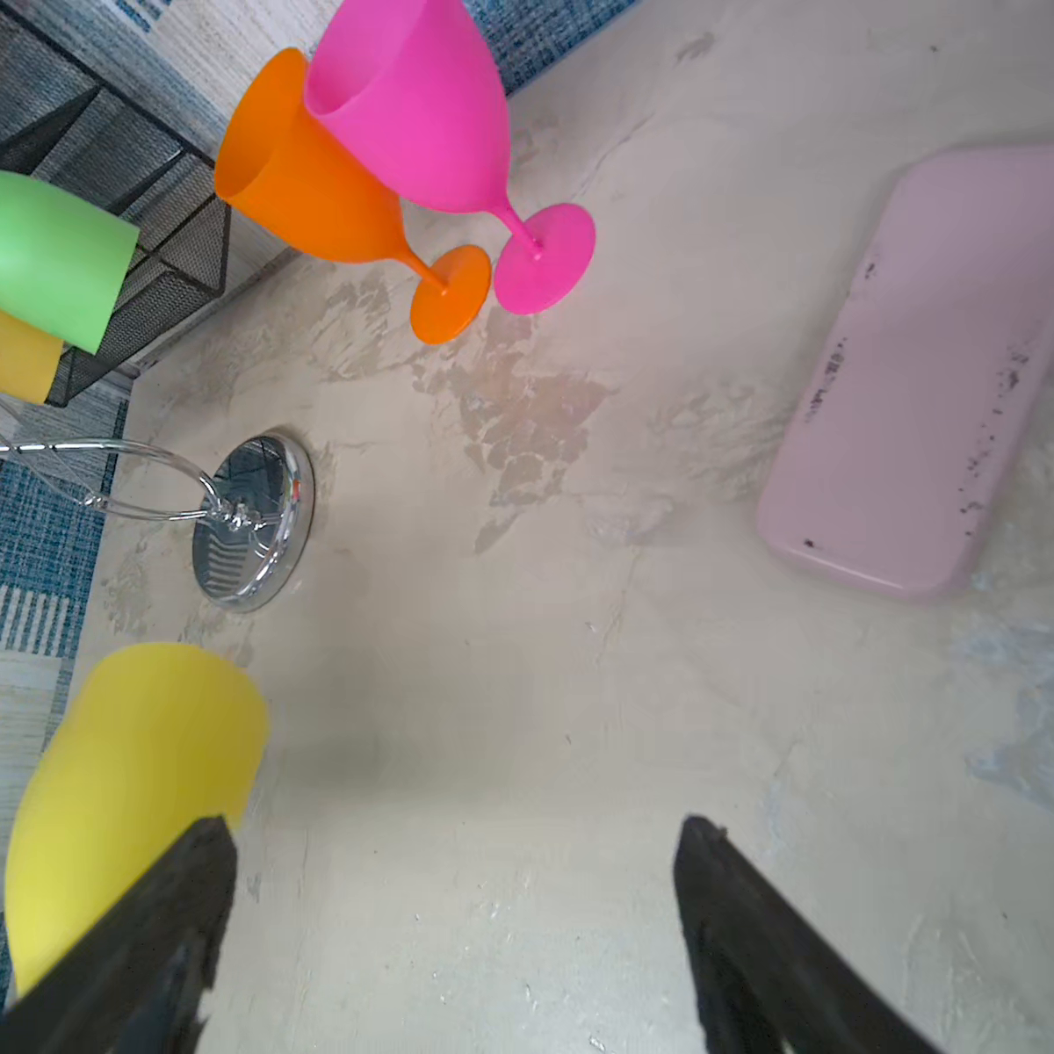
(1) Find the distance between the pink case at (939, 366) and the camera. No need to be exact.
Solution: 22 centimetres
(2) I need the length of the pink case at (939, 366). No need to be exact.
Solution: 17 centimetres
